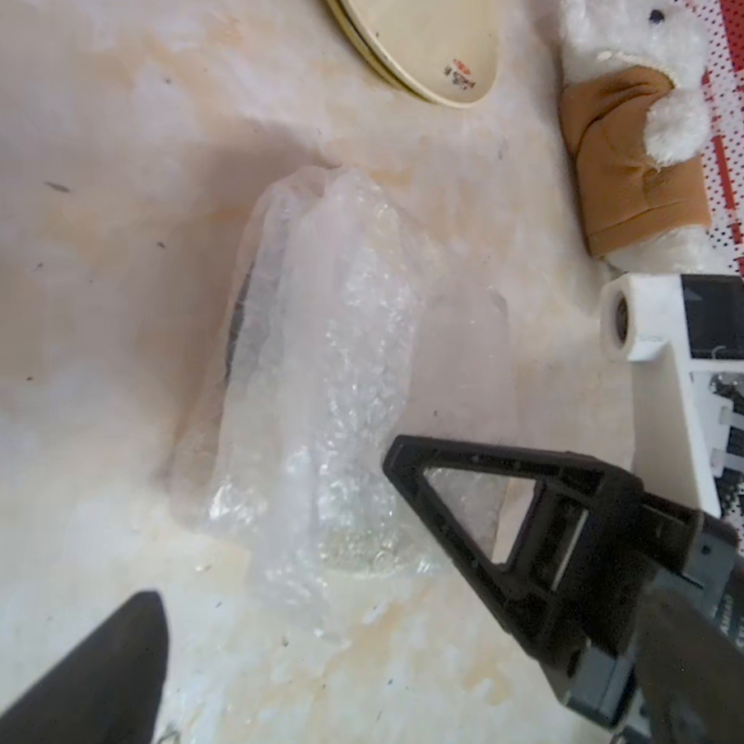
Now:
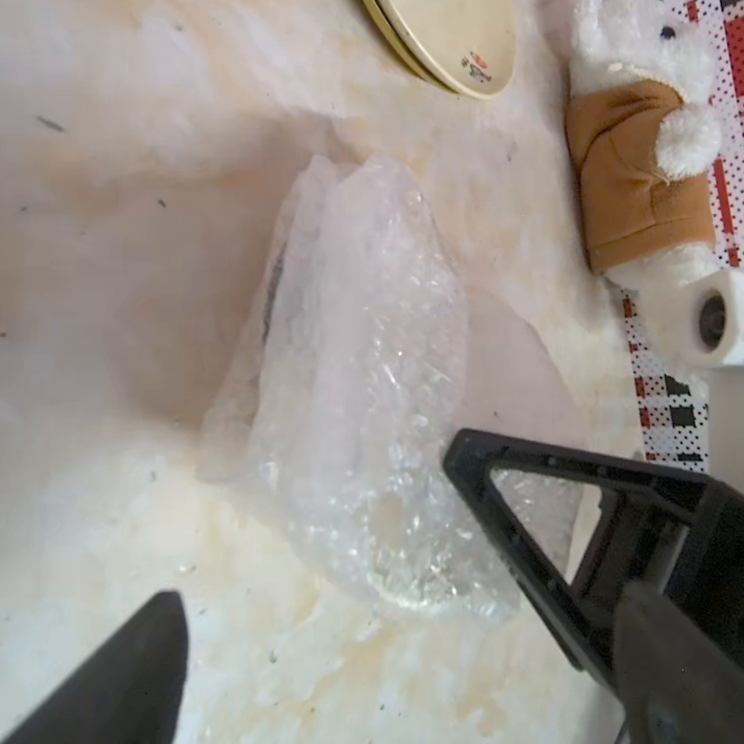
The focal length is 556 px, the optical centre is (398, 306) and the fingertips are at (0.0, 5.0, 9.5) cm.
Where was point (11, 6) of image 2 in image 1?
[14, 87]
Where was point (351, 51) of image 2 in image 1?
[333, 75]
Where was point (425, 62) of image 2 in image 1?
[405, 80]
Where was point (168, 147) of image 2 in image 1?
[164, 193]
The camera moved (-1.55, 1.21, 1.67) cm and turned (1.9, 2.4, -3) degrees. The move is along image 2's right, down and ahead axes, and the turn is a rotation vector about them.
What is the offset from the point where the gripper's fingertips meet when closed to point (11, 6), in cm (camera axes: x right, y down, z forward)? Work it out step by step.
In image 1: (14, 87)
Lens distortion: small
With the camera's turn undone = (14, 87) rotated by (-1.9, -2.4, 3) degrees = (-4, 81)
Parallax in y = 81 − 6 = 75 px
Pixels from centre = 81 − 306 = -225 px
Depth = (focal length × move down − pixels from centre × move ahead) ÷ parallax = (556 × 1.21 − (-225) × 1.67) ÷ 75 = (672.76 − (-375.75)) ÷ 75 = 1048.51 ÷ 75 = 14.0 cm
Right of the camera ≈ -9.8 cm
Down from the camera ≈ -7.1 cm
Offset = (right, down, depth) − fingertips = (-9.8, -7.1, 14.0) − (0.0, 5.0, 9.5) = (-9.8, -12.1, 4.5) cm
Would the fingertips close on that exact spot? no
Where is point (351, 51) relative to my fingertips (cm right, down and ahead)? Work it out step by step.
In image 1: (333, 75)
Lens distortion: small
With the camera's turn undone = (333, 75) rotated by (-1.9, -2.4, 3) degrees = (322, 92)
Parallax in y = 92 − 51 = 41 px
Pixels from centre = 92 − 306 = -214 px
Depth = (focal length × move down − pixels from centre × move ahead) ÷ parallax = (556 × 1.21 − (-214) × 1.67) ÷ 41 = (672.76 − (-357.38)) ÷ 41 = 1030.14 ÷ 41 = 25.1 cm
Right of the camera ≈ -2.2 cm
Down from the camera ≈ -10.8 cm
Offset = (right, down, depth) − fingertips = (-2.2, -10.8, 25.1) − (0.0, 5.0, 9.5) = (-2.2, -15.8, 15.6) cm
Would the fingertips close on that exact spot? no
